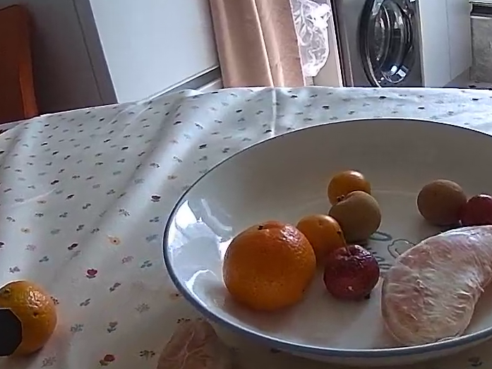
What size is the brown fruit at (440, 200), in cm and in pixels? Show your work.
Physical span ≈ 2.5 cm
Edges: (433, 224), (448, 180)
Span in pixels = √((448 - 433)² + (224 - 180)²) = 46 px
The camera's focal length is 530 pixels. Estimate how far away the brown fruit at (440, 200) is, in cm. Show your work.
Distance from the camera = focal length × physical span / span in pixels = 530 × 2.5 / 46 = 28.8 cm
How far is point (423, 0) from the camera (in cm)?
194.5
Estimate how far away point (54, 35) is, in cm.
107.5
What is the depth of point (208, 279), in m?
0.248
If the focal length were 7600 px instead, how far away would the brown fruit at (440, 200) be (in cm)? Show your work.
Distance from the camera = focal length × physical span / span in pixels = 7600 × 2.5 / 46 = 413.0 cm
